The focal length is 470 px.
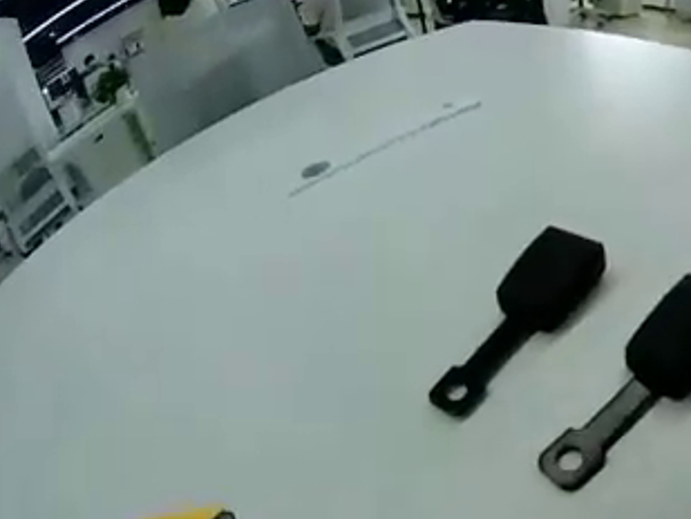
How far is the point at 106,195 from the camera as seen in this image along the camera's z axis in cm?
100.5

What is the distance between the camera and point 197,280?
1.701ft

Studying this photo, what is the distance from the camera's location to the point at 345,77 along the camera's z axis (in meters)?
0.99

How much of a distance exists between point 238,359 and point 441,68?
67.7cm

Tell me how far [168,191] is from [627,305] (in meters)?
0.76

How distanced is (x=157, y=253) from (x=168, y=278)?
3.41 inches

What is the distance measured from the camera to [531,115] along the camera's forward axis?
55.8cm

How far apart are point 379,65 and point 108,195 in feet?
2.19

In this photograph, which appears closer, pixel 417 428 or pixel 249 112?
pixel 417 428

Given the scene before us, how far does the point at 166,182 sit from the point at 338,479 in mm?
736

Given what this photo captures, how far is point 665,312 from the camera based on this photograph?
23.4 cm

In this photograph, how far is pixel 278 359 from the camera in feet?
1.23

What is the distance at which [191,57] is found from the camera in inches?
43.49

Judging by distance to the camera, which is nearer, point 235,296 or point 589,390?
point 589,390

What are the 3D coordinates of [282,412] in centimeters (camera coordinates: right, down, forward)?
(-4.9, 10.7, 32.9)

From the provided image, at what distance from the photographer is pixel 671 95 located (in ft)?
1.65

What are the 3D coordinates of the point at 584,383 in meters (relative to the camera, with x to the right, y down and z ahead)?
(0.141, 0.076, 0.251)

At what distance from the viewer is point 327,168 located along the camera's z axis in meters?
0.62

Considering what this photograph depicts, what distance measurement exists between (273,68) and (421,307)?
1.00m

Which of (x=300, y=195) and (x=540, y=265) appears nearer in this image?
(x=540, y=265)

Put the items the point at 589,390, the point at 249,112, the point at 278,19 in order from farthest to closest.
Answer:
the point at 278,19 → the point at 249,112 → the point at 589,390

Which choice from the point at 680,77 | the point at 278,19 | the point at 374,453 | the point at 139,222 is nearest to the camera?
the point at 374,453

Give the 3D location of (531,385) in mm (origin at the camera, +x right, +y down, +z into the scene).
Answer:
(112, 78, 267)
